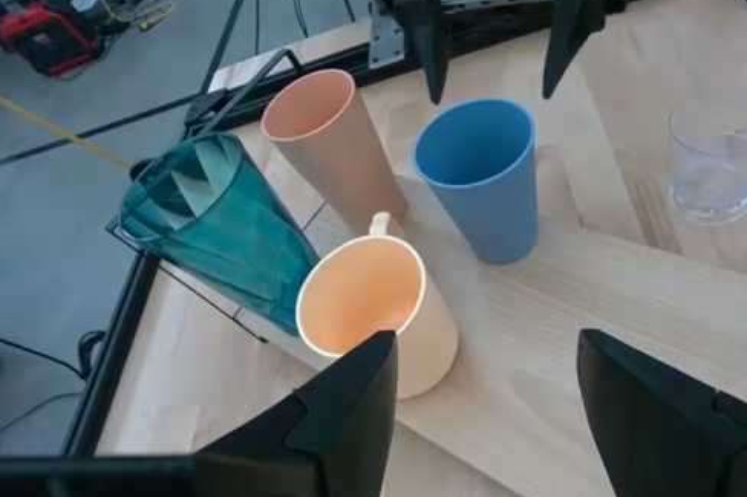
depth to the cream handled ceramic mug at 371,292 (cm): 34.4
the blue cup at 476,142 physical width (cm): 7.0
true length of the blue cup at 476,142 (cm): 11.2
